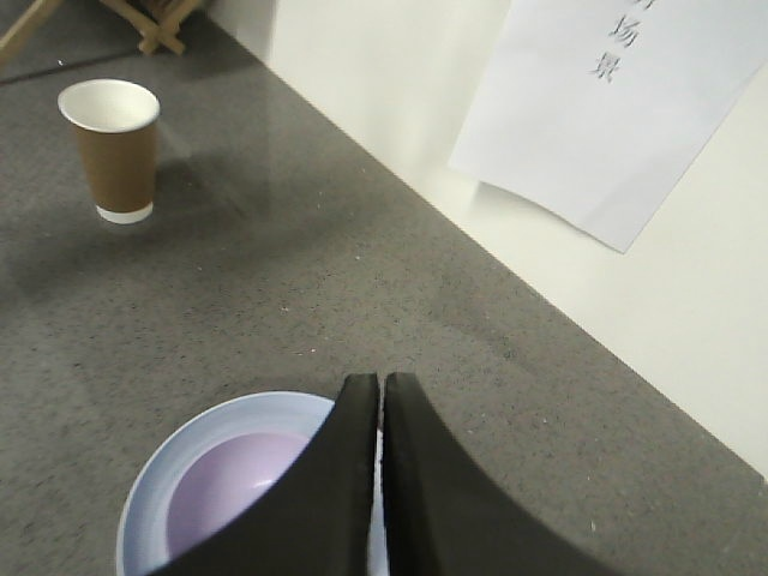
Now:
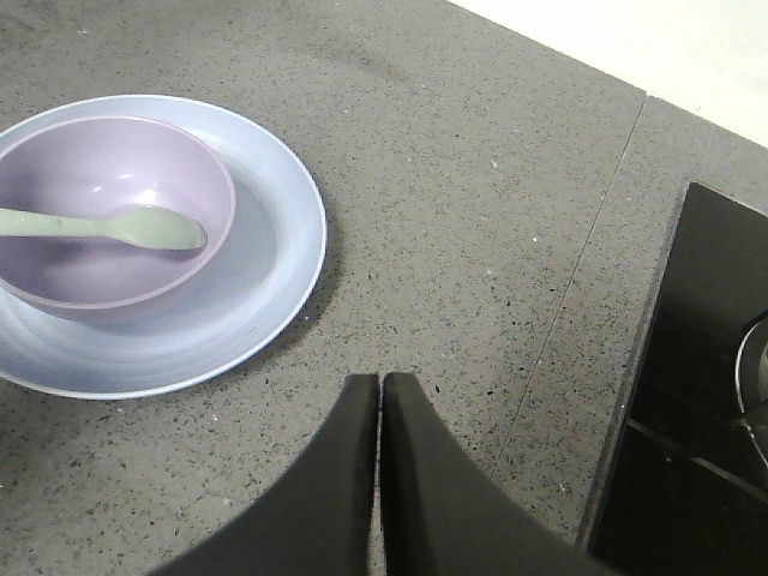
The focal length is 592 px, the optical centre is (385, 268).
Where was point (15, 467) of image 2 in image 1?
out of view
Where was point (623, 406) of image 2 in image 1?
out of view
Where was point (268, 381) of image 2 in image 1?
out of view
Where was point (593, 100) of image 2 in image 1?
[707, 475]
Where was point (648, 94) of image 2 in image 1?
[766, 481]
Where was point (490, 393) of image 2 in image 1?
out of view
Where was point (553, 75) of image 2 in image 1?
[672, 436]
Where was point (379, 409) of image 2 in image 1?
on the gripper
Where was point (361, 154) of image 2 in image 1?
hidden
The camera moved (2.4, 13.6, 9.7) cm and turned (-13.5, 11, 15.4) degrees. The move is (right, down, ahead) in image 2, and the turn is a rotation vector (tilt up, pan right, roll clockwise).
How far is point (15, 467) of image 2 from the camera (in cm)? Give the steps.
Match in image 1: out of view, so can't triangulate
Depth: about 28.9 cm
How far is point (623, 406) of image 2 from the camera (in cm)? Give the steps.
Match in image 1: out of view, so can't triangulate
Depth: about 36.8 cm
